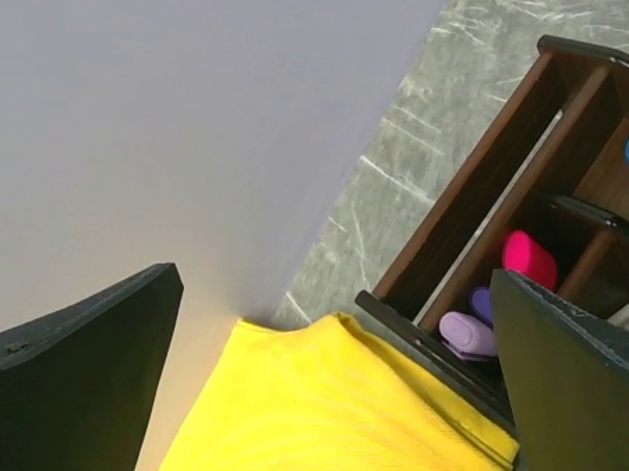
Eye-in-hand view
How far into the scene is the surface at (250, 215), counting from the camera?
46.7 centimetres
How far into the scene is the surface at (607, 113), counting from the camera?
28.7 centimetres
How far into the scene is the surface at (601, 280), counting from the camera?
27.2 centimetres
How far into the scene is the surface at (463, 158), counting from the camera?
46.3 centimetres
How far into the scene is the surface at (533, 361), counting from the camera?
11.0 centimetres
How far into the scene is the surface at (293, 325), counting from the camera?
49.3 centimetres
